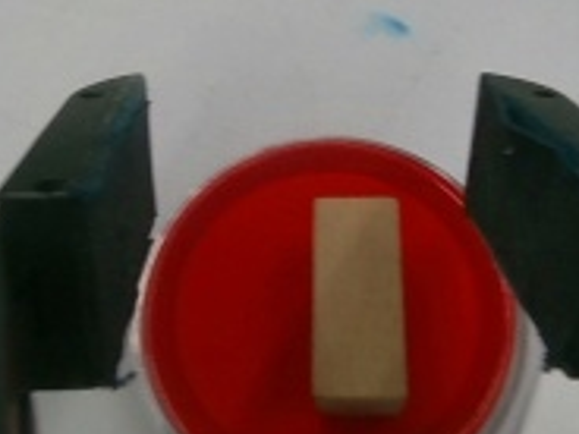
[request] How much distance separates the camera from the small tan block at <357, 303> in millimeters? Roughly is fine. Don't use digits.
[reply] One hundred fifteen millimetres.
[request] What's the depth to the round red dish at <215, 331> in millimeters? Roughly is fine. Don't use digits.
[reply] One hundred forty millimetres.
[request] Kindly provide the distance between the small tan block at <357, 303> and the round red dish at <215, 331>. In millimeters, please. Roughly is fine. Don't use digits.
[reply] Thirty-seven millimetres.
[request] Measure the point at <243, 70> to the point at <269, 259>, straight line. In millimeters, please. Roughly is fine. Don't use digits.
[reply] Sixty-two millimetres.
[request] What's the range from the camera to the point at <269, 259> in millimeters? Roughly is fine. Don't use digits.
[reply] One hundred forty-six millimetres.
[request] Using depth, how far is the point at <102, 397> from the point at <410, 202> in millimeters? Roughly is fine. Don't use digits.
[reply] Seventy-nine millimetres.
